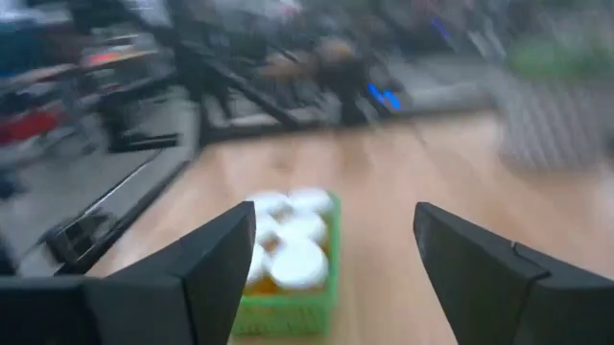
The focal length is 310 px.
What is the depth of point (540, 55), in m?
0.403
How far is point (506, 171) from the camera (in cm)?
44.5
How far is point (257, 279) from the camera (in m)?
0.234
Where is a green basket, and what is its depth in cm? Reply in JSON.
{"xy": [271, 315], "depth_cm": 23.7}
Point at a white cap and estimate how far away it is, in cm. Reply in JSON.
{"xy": [299, 262], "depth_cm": 23.8}
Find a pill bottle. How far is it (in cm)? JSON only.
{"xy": [259, 284], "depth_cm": 23.4}
